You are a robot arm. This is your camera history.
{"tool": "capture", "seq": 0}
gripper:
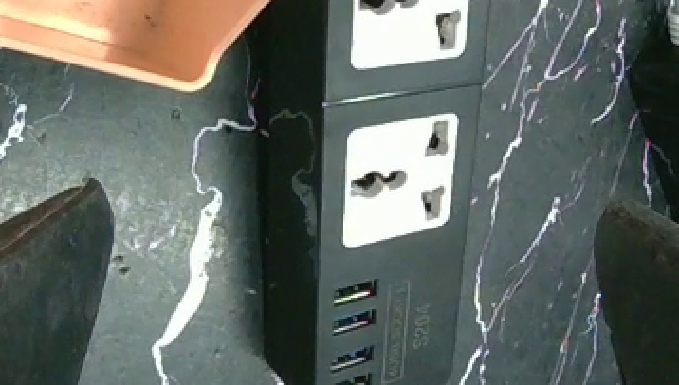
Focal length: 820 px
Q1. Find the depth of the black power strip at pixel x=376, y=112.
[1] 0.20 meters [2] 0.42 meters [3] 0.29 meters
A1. 1

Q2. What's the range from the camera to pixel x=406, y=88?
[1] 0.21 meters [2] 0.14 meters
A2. 1

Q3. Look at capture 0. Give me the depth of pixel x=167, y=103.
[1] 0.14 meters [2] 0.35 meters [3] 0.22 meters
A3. 3

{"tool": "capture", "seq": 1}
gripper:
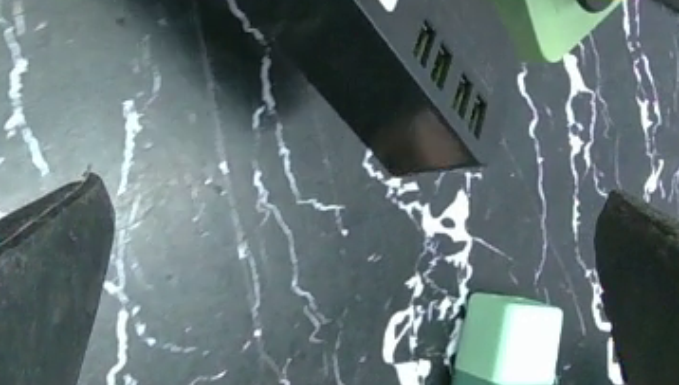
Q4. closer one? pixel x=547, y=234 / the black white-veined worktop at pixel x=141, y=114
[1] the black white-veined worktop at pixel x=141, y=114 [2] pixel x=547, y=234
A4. 1

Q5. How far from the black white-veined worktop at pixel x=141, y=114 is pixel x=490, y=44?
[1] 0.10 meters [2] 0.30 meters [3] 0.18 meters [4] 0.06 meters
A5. 1

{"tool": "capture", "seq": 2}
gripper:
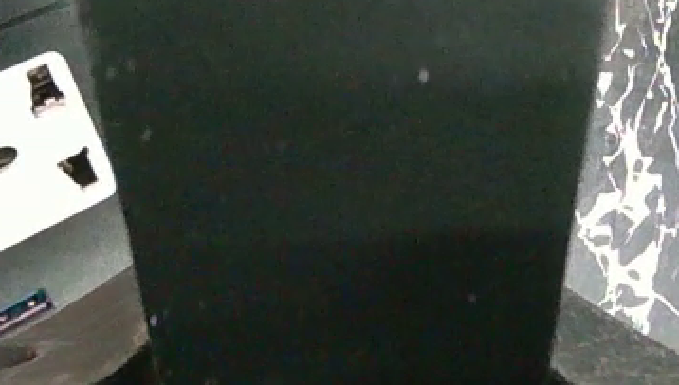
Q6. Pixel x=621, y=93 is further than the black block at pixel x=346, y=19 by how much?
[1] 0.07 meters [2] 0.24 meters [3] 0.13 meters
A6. 2

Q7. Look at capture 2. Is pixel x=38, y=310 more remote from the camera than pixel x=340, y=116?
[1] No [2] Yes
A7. 2

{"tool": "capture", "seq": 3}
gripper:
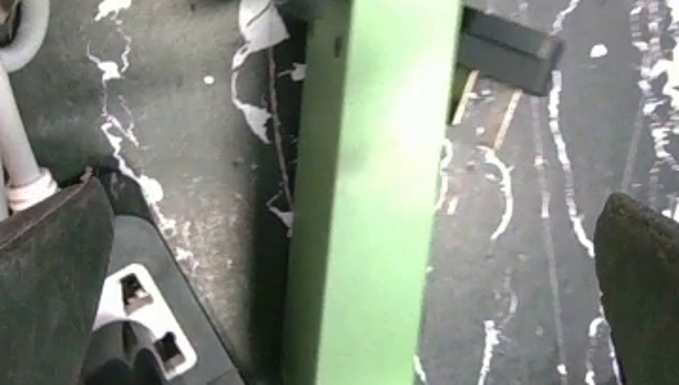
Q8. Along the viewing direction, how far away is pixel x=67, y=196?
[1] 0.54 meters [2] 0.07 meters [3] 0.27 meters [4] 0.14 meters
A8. 4

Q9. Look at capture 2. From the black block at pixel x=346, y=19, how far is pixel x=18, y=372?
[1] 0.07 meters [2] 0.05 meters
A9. 2

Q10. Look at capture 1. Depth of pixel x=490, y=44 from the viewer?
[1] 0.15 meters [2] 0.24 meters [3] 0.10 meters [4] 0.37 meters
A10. 2

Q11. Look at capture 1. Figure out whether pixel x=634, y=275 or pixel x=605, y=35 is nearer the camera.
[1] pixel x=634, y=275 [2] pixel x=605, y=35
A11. 1

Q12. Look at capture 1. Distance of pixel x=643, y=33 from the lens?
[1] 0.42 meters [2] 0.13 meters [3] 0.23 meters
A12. 1

